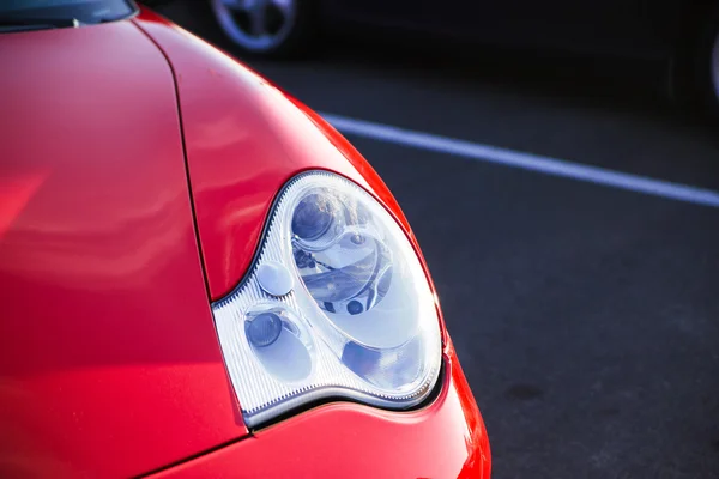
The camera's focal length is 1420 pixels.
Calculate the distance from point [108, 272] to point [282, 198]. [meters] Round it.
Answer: About 0.4 m.
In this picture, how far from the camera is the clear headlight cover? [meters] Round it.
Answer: About 2.7 m.
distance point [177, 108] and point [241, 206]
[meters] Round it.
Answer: About 0.4 m.
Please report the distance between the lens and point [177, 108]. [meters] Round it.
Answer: About 3.0 m.
